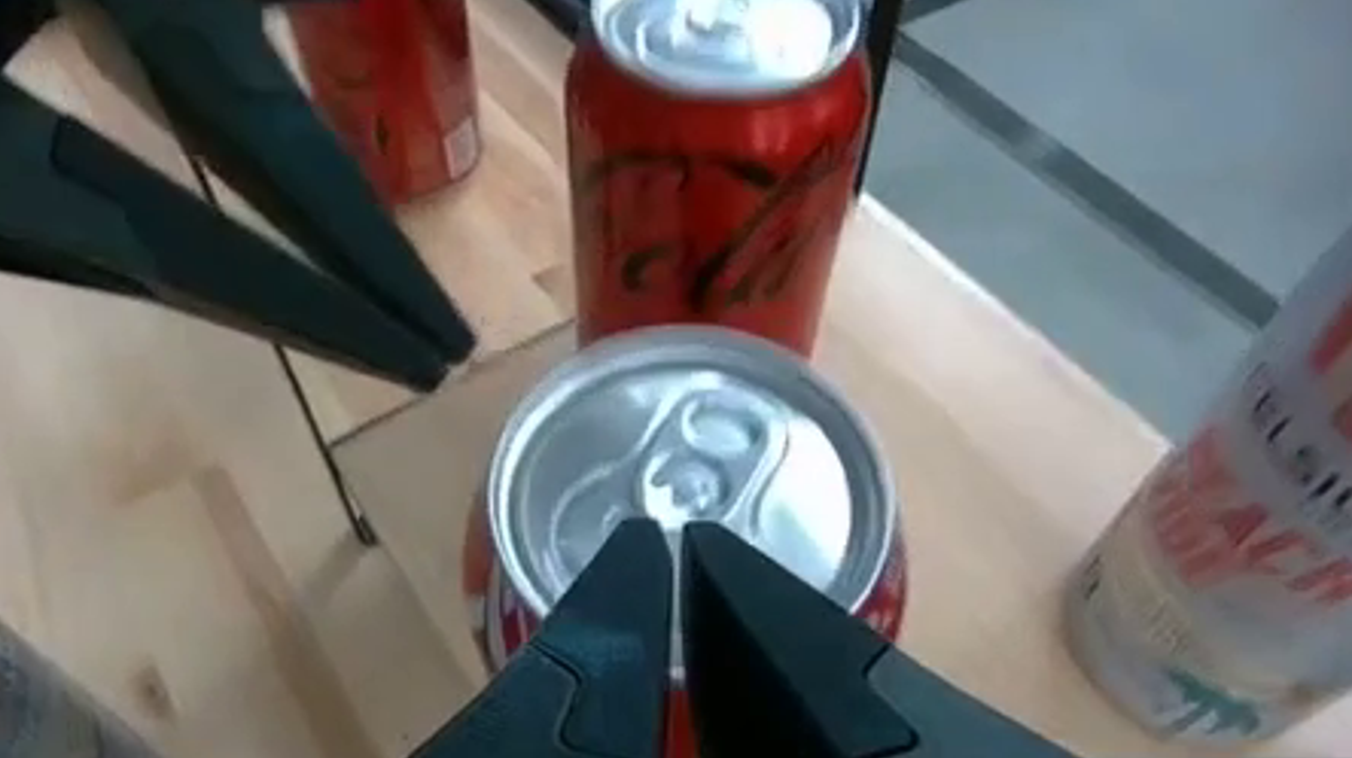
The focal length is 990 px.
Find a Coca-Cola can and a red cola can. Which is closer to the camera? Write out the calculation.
Coca-Cola can: at (680, 427), depth ≈ 13.8 cm
Red cola can: at (720, 89), depth ≈ 18.7 cm
Depths: 13.8 < 18.7
Answer: Coca-Cola can
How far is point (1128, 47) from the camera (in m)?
1.909
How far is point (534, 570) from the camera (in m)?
0.125
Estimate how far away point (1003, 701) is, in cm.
23.9
